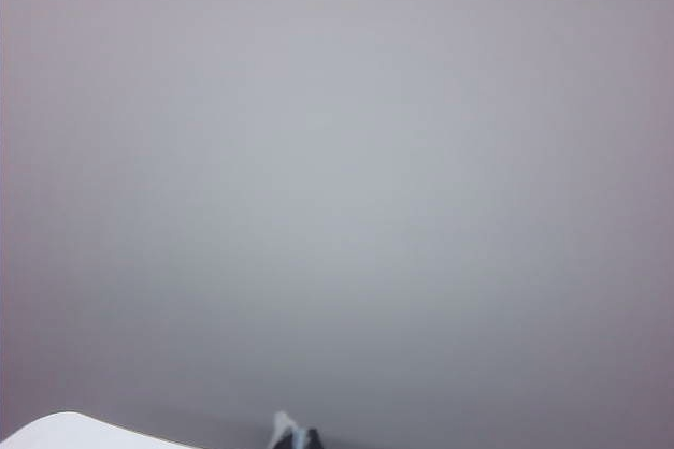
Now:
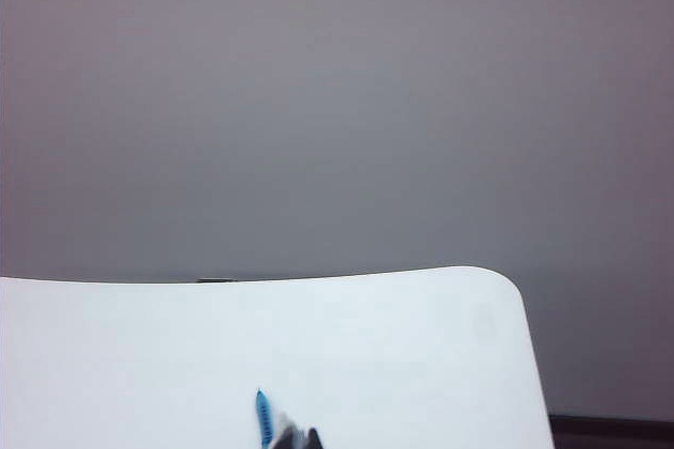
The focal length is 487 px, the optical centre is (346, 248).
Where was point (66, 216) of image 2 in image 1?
[176, 361]
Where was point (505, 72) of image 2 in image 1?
[599, 299]
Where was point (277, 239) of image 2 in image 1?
[362, 414]
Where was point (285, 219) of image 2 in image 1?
[372, 397]
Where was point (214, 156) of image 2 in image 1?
[318, 331]
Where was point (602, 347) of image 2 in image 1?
out of view
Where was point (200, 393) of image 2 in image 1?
out of view
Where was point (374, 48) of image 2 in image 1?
[476, 264]
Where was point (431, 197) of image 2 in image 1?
[520, 400]
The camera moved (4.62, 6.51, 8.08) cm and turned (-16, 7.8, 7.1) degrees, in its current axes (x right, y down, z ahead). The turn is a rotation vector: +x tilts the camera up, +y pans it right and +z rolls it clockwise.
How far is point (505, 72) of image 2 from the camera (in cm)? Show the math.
Match in image 1: (599, 299)
Lens distortion: small
With the camera's turn undone = (599, 299) rotated by (16, -7.8, -7.1) degrees = (519, 136)
Disparity in y = 136 − 72 = 64 px
Pixels from centre = 136 − 248 = -112 px
Depth = (focal length × move down − pixels from centre × move ahead) / disparity = (487 × 6.51 − (-112) × 8.08) / 64 = (3170.37 − (-904.96)) / 64 = 4075.33 / 64 = 63.7 cm
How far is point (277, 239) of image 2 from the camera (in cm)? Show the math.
Match in image 1: (362, 414)
Lens distortion: small
With the camera's turn undone = (362, 414) rotated by (16, -7.8, -7.1) degrees = (307, 273)
Disparity in y = 273 − 239 = 34 px
Pixels from centre = 273 − 248 = 25 px
Depth = (focal length × move down − pixels from centre × move ahead) / disparity = (487 × 6.51 − 25 × 8.08) / 34 = (3170.37 − 202) / 34 = 2968.37 / 34 = 87.3 cm
